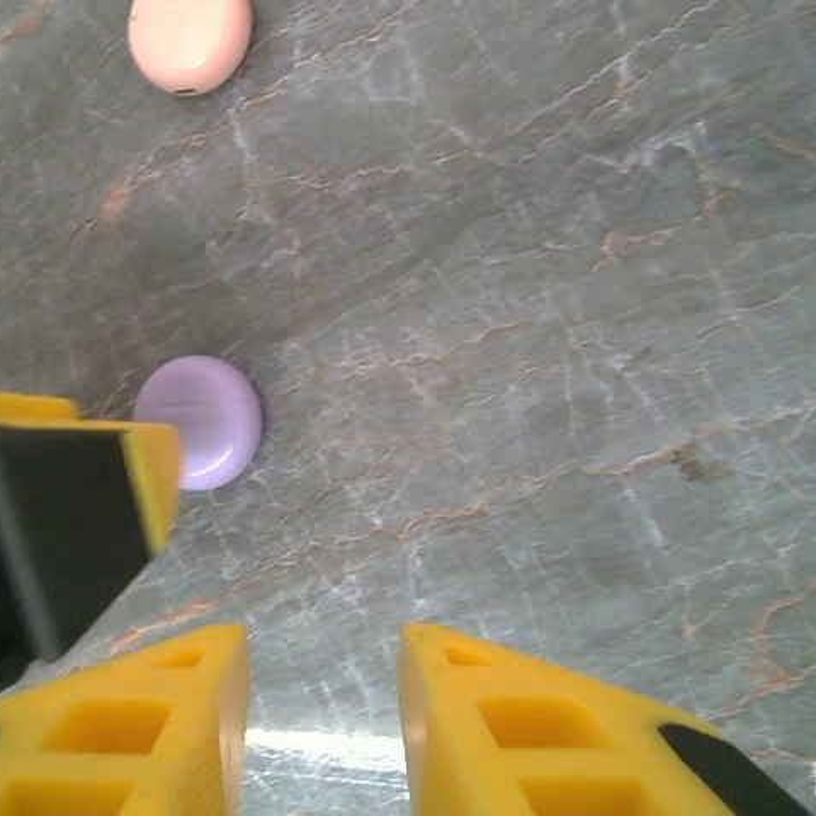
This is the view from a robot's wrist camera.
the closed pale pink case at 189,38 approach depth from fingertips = 8.3 in
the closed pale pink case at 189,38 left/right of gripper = Left
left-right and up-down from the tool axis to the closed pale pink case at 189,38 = 1.9 in to the left and 3.4 in up
